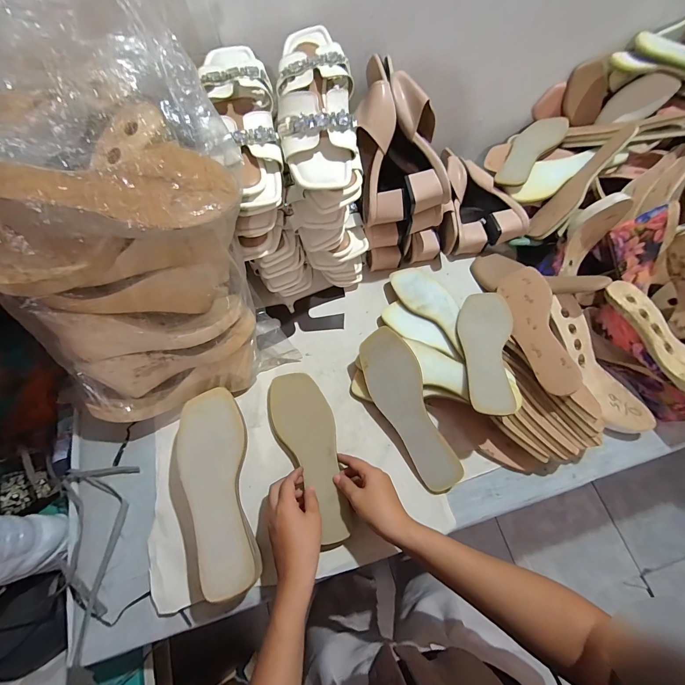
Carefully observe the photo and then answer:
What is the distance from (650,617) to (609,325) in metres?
1.10

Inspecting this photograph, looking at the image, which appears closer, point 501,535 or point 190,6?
point 190,6

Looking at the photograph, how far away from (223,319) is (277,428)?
18.2 cm

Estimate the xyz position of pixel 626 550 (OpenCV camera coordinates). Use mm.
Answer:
(943, 690, 1099)

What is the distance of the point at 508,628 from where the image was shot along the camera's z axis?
12.92 inches

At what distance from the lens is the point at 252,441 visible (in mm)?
508

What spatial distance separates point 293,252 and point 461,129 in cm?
45.7

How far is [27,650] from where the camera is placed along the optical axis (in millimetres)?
480

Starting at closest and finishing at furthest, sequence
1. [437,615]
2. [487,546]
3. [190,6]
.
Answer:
[190,6]
[437,615]
[487,546]

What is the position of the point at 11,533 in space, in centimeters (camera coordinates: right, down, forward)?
(-40.9, 23.7, 40.9)

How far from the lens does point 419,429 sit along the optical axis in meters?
0.50

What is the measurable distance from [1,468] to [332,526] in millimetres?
621

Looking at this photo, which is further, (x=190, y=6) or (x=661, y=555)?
(x=661, y=555)

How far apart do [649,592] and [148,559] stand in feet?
4.78

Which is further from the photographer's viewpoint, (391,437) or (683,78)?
(683,78)

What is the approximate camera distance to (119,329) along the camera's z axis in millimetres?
397

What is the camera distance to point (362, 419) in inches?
21.00

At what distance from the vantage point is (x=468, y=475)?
0.50 metres

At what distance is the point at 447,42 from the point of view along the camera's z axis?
22.10 inches

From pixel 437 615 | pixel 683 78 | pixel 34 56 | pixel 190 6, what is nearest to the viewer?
pixel 34 56

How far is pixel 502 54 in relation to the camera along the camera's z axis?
0.59m

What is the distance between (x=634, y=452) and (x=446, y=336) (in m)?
0.35

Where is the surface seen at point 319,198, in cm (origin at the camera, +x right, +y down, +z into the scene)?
(-3.1, -19.3, 44.4)
